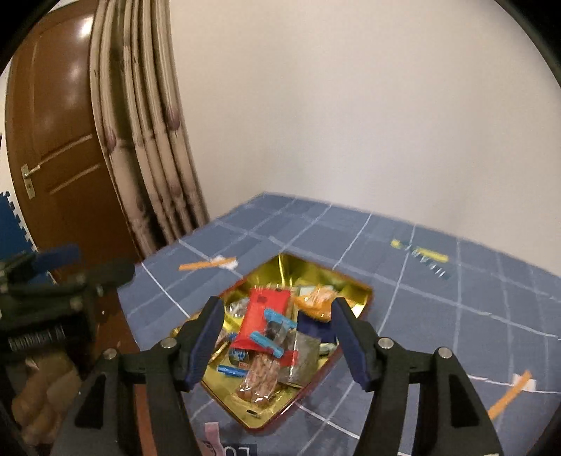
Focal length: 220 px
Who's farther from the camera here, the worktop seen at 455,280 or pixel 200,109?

pixel 200,109

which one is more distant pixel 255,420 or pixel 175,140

pixel 175,140

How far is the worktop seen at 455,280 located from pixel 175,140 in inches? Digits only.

46.9

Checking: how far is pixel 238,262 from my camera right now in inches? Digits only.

17.1

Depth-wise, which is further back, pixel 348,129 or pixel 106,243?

pixel 106,243

